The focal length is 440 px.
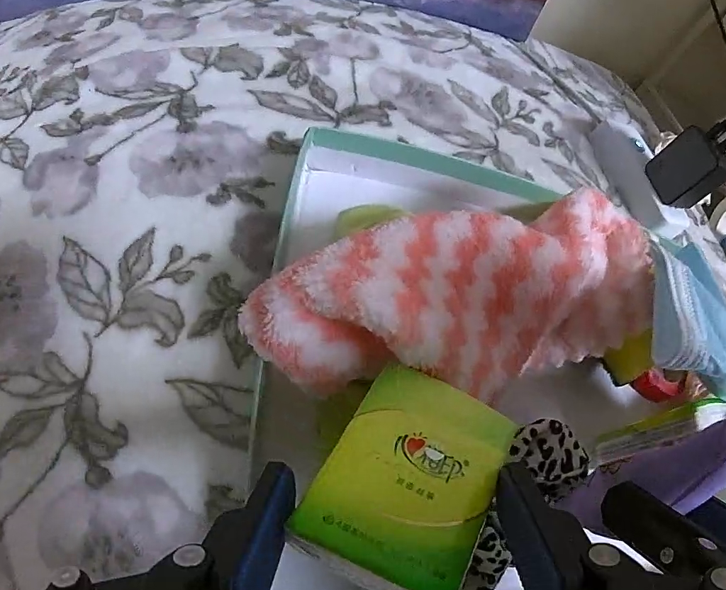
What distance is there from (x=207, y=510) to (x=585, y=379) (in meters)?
0.202

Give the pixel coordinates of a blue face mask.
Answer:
(692, 327)

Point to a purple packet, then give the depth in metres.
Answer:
(676, 476), 0.109 metres

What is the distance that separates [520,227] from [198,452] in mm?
151

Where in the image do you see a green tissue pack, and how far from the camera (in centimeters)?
(400, 483), 10.4 centimeters

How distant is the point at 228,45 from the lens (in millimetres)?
284

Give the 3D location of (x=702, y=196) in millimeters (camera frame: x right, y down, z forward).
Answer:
(274, -95, 273)

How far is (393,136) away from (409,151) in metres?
0.052

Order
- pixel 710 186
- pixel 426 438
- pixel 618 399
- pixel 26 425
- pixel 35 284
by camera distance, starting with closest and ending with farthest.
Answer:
pixel 426 438 < pixel 26 425 < pixel 35 284 < pixel 618 399 < pixel 710 186

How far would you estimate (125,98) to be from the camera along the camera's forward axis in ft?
0.781

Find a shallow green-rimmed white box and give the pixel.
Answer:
[287, 242]

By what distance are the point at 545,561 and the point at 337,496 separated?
0.053 metres

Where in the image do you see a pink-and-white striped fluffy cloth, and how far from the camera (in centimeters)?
(451, 306), 14.0 centimeters

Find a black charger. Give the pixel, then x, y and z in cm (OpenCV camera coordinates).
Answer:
[685, 163], at (24.4, -11.3, 25.9)

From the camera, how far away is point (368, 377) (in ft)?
0.486

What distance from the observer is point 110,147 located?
8.56 inches

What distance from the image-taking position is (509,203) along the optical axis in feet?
0.822

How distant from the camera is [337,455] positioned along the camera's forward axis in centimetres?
10.8

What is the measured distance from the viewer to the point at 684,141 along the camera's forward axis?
255mm

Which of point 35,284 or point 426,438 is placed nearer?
point 426,438

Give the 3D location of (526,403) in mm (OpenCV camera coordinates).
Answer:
(81, 52, 199)

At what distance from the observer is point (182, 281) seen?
190 millimetres

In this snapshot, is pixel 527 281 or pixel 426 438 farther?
pixel 527 281
